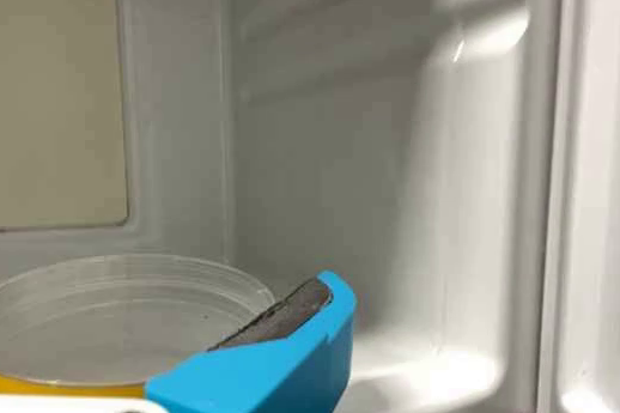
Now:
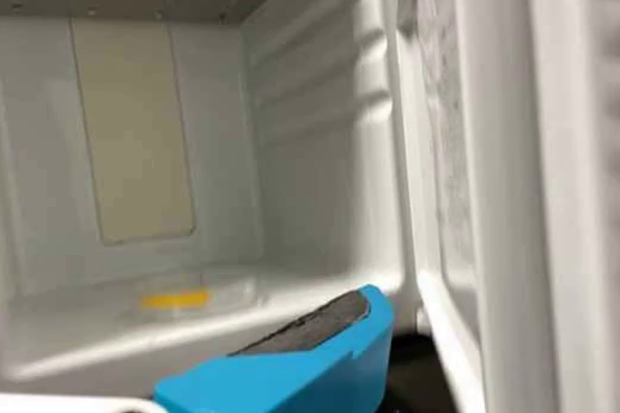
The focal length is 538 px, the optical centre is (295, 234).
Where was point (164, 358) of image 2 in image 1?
out of view
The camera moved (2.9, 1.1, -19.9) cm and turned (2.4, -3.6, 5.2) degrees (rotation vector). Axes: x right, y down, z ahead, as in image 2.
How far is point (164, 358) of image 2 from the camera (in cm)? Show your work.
Match in image 1: out of view, so can't triangulate
Depth by eye: about 33.2 cm
